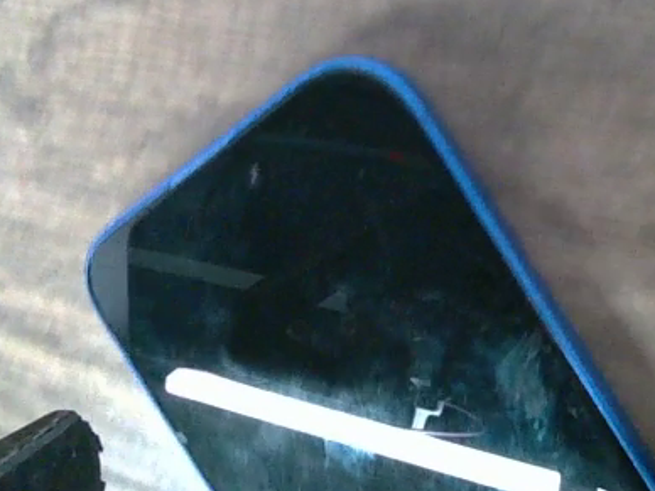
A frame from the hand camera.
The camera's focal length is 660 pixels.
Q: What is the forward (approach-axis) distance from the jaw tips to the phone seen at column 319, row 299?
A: Approx. 1.9cm.
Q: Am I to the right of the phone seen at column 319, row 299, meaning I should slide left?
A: Yes.
